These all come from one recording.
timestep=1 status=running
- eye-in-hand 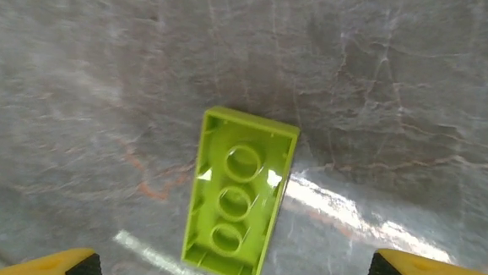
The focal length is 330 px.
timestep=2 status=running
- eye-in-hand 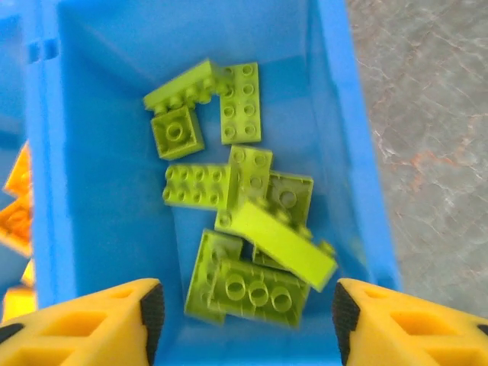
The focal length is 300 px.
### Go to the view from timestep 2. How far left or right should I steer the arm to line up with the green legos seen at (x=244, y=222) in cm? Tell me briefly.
Best guess: 0.2 centimeters left.

